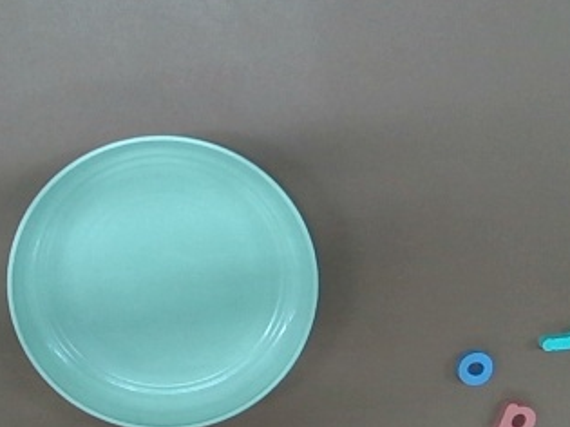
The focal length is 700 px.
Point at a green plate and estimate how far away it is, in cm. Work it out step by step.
Location: (161, 272)
Edges: (8, 283), (317, 283)
Size in the image = 317 - 8 = 309 px
True size: about 19.7 cm
Distance from the camera = focal length * true size / size in the image = 700 * 19.7 / 309 = 44.6 cm
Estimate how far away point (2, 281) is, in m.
0.469
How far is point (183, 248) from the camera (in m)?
0.463
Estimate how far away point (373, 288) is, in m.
0.477
